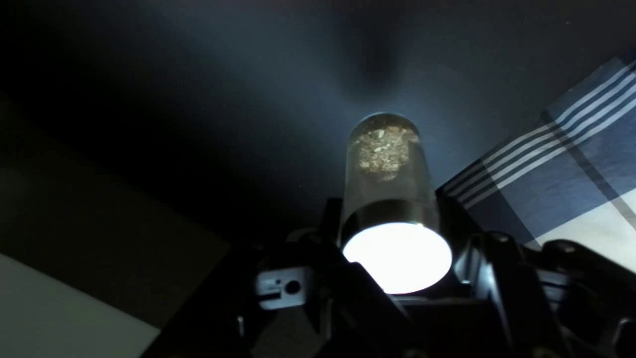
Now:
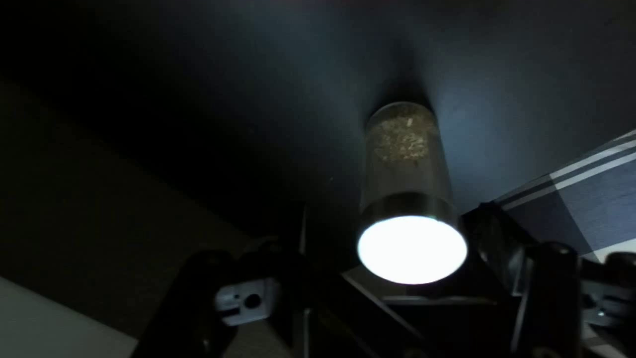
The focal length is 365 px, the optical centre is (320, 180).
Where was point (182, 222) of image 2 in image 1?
[172, 232]
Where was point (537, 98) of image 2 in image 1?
[445, 105]
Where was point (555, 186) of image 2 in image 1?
[497, 186]
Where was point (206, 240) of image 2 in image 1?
[194, 247]
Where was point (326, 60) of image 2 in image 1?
[281, 88]
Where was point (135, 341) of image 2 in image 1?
[136, 320]
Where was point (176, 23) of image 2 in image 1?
[163, 68]
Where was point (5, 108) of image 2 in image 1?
[25, 143]
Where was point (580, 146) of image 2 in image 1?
[487, 140]
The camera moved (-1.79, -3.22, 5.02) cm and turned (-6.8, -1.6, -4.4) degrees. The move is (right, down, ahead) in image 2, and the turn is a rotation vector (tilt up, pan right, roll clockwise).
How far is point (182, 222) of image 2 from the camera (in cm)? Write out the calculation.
Match in image 1: (172, 232)
Lens distortion: small
Corrected for the turn = (172, 232) rotated by (6.8, 1.6, 4.4) degrees = (183, 177)
Shift in y = 177 - 222 = -45 px
Pixels from centre = 177 - 180 = -3 px
Depth = (focal length * move down - pixels from centre * move ahead) / shift = (365 * (-3.22) - (-3) * 5.02) / (-45) = (-1175.3 - (-15.06)) / (-45) = -1160.24 / (-45) = 25.8 cm
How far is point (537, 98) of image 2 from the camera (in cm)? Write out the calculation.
Match in image 1: (445, 105)
Lens distortion: small
Corrected for the turn = (445, 105) rotated by (6.8, 1.6, 4.4) degrees = (468, 68)
Shift in x = 468 - 537 = -69 px
Pixels from centre = 468 - 320 = 148 px
Depth = (focal length * move right - pixels from centre * move ahead) / shift = (365 * (-1.79) - 148 * 5.02) / (-69) = (-653.35 - 742.96) / (-69) = -1396.31 / (-69) = 20.2 cm
